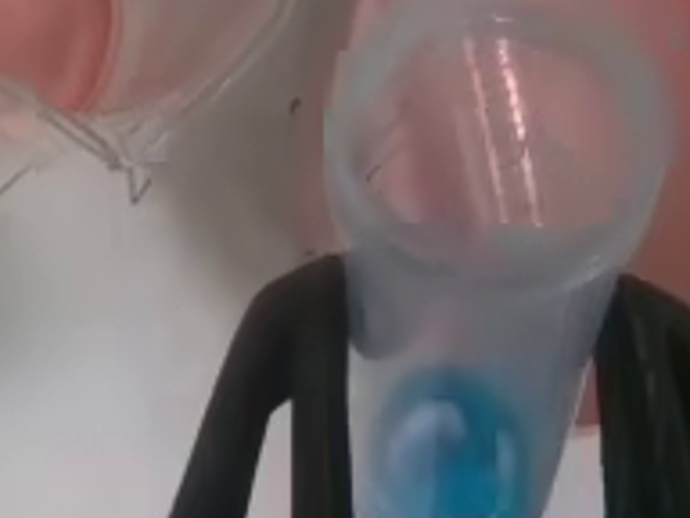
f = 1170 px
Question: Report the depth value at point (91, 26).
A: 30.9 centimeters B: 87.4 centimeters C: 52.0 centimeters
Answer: A

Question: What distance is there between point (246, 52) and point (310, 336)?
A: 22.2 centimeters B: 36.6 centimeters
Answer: A

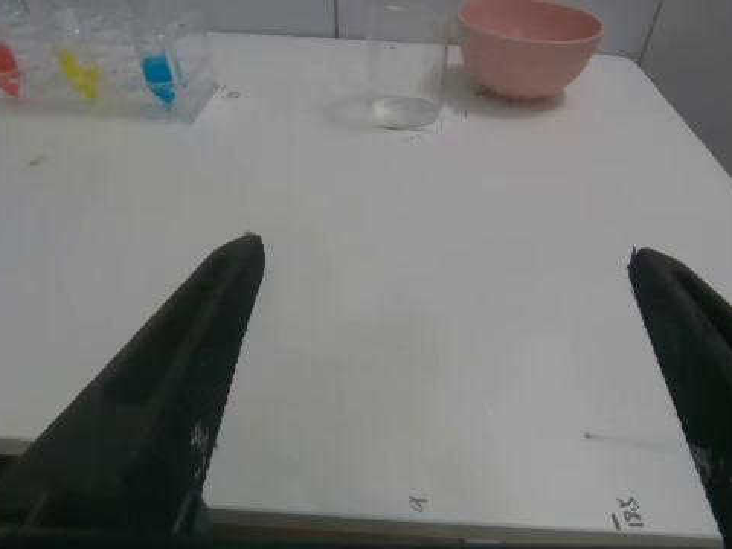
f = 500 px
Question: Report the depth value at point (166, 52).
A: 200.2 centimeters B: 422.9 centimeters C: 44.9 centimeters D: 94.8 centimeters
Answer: C

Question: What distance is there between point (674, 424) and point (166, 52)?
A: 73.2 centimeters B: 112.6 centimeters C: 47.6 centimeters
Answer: C

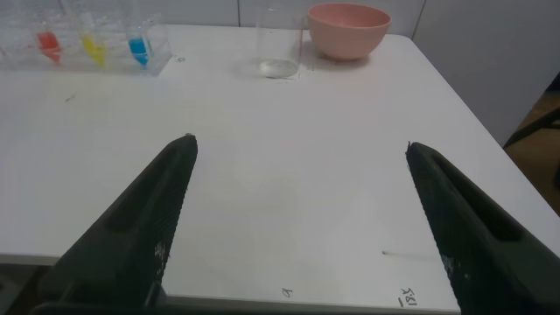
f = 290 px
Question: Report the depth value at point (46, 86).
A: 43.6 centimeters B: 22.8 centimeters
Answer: A

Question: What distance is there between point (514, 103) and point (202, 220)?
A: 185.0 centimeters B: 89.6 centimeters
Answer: B

